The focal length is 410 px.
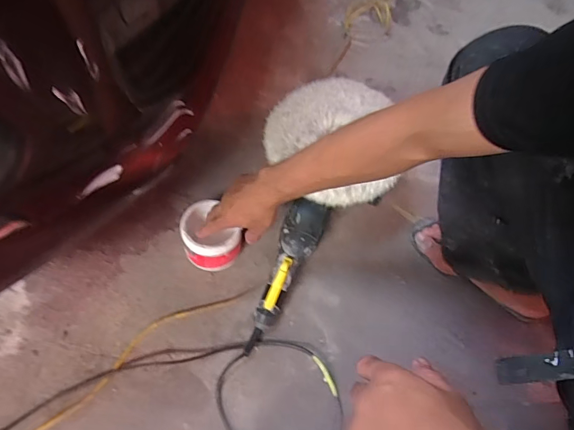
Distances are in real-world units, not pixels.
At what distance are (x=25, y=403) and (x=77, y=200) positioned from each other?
1.157 ft

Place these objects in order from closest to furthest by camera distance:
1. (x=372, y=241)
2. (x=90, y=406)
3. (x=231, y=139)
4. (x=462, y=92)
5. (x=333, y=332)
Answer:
(x=462, y=92) → (x=90, y=406) → (x=333, y=332) → (x=372, y=241) → (x=231, y=139)

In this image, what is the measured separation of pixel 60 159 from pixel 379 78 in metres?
0.828

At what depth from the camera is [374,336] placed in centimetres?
71.8

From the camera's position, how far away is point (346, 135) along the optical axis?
496 millimetres

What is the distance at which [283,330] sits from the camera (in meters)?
0.705

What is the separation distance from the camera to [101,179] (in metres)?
0.506

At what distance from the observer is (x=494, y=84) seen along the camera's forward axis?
0.344 meters

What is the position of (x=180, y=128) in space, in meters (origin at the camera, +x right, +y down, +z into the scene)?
(-0.155, -0.126, 0.592)

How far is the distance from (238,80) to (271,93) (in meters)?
0.099

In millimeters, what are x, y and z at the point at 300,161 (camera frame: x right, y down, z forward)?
(18, -71, 545)

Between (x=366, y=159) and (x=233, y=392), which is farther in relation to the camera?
(x=233, y=392)

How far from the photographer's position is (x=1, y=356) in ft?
2.116

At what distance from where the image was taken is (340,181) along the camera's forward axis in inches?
20.90

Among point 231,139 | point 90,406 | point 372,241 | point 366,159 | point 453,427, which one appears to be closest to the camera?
point 453,427

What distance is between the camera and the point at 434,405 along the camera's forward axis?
10.99 inches

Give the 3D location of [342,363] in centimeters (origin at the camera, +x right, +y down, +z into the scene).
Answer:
(9.3, 24.7, 68.3)

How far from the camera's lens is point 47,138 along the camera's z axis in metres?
0.572

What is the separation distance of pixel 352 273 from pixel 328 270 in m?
0.045

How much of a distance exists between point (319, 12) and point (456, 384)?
108.0cm

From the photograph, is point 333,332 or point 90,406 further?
point 333,332

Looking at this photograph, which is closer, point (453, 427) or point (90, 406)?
point (453, 427)

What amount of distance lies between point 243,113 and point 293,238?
1.475 feet
